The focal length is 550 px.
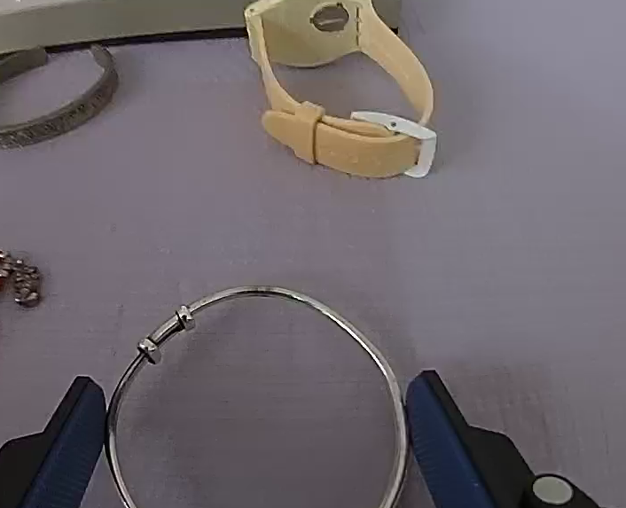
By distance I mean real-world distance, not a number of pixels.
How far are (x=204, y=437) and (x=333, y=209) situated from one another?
0.258 feet

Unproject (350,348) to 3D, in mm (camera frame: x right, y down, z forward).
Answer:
(10, 24, 139)

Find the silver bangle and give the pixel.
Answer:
[259,436]

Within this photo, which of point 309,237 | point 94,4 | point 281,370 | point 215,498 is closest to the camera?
point 215,498

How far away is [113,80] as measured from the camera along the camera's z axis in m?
0.204

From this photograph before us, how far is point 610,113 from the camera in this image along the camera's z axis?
7.97 inches

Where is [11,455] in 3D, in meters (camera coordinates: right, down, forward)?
(-0.050, 0.035, 0.078)

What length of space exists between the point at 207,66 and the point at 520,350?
0.162 meters

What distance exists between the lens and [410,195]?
171 mm

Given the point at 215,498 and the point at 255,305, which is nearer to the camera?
the point at 215,498

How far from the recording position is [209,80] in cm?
20.8

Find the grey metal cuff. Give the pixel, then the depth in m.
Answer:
[46,99], 0.204 m

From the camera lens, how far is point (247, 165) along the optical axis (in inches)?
7.01

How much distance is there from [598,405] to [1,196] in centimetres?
20.1

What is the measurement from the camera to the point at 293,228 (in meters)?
0.162

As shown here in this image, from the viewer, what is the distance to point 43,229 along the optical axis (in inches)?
6.35

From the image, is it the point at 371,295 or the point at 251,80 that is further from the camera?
the point at 251,80

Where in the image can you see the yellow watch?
(339, 86)

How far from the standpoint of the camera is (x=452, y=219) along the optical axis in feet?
0.543

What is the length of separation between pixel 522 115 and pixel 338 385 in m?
0.132
